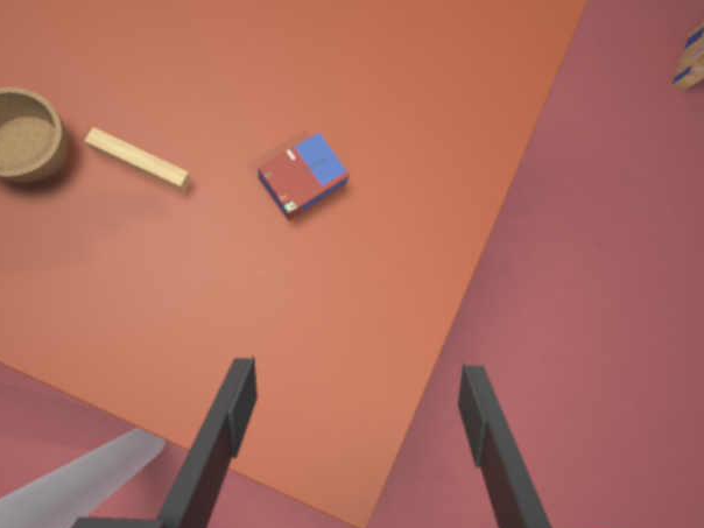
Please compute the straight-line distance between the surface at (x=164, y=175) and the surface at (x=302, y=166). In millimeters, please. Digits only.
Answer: 125
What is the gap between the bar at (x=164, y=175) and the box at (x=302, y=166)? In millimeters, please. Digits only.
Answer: 63
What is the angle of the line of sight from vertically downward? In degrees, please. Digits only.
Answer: 15
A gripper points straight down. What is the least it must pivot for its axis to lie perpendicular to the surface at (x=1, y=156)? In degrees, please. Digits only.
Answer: 1
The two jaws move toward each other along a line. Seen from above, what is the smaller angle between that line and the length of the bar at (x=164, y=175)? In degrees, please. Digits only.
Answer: 22
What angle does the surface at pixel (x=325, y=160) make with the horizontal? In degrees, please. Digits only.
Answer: 0
